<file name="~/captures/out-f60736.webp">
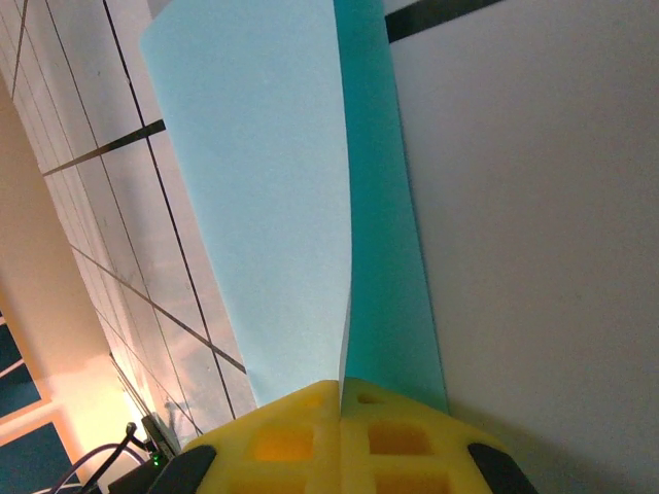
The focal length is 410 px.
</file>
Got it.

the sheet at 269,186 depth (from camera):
102 mm
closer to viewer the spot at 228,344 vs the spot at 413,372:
The spot at 413,372
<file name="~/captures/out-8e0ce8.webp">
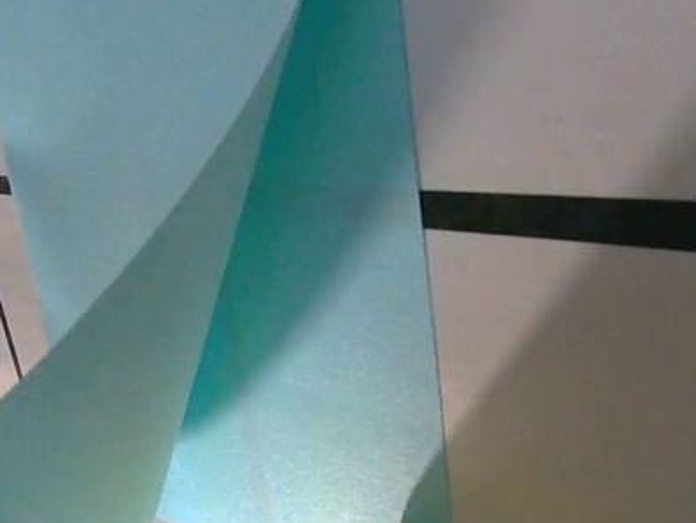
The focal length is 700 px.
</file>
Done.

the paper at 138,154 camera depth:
109 mm
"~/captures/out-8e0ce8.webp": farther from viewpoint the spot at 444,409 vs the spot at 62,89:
The spot at 62,89
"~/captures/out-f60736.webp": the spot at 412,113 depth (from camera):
63 mm
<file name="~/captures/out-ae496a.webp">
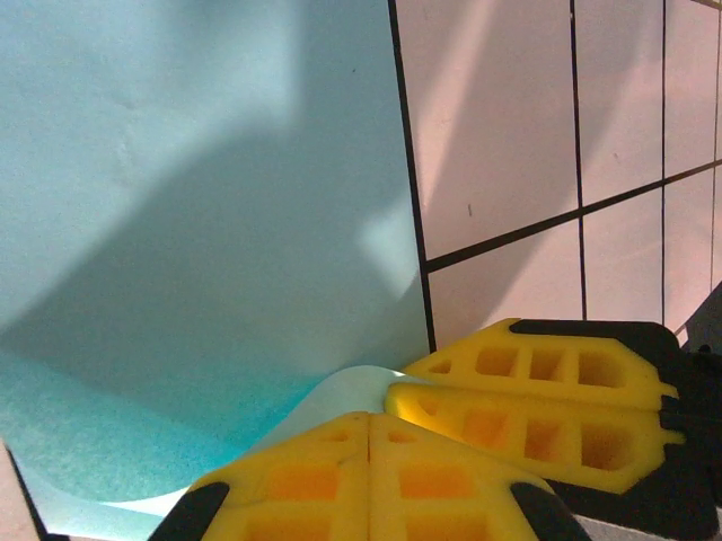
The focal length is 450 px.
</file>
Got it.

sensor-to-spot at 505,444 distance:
97 mm
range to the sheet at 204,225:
91 mm
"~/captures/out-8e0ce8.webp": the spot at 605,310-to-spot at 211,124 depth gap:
33 mm
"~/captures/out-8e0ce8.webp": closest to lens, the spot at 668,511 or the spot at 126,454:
The spot at 668,511
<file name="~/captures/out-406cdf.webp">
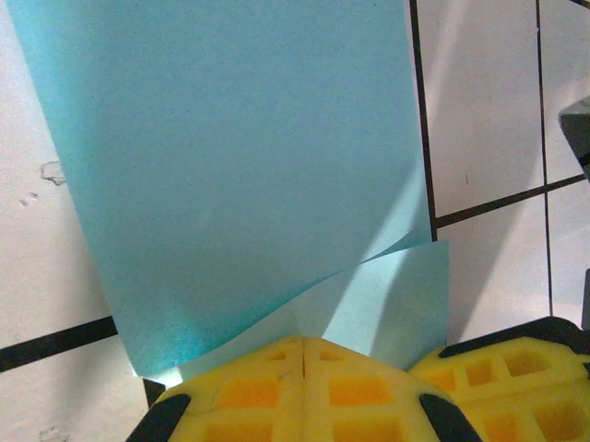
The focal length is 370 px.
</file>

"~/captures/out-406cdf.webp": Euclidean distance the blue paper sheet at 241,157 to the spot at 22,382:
60 mm
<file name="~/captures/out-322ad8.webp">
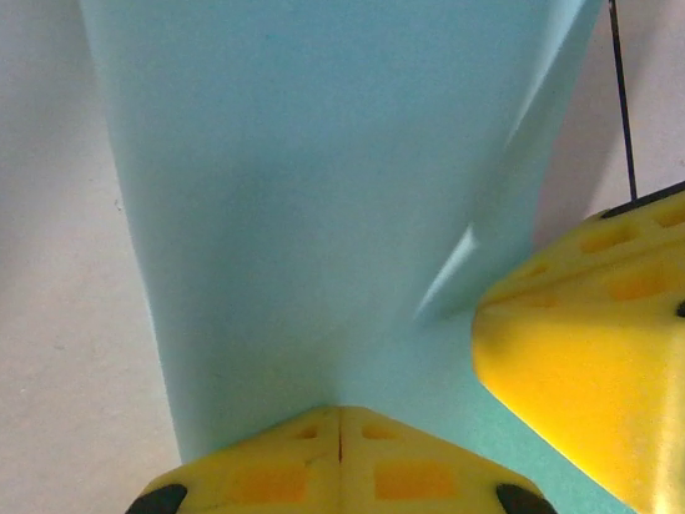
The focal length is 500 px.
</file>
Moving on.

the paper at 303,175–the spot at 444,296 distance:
45 mm
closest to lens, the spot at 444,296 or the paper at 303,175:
The paper at 303,175
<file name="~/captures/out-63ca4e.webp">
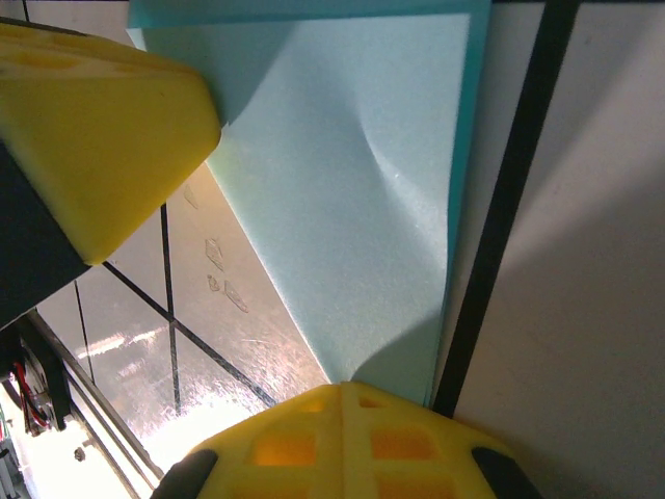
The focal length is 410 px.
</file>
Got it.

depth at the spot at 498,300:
64 mm
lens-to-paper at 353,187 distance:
76 mm
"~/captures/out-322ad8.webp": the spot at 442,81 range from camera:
103 mm
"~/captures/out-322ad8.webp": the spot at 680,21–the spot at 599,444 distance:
164 mm
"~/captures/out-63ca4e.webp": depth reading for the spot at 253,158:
91 mm
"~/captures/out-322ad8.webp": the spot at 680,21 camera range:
171 mm
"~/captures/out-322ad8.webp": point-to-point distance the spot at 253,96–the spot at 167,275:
31 mm
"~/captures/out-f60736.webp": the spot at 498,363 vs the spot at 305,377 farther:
The spot at 305,377
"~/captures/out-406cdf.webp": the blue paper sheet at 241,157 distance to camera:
85 mm
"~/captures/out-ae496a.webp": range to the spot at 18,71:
70 mm
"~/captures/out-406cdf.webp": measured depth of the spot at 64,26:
64 mm
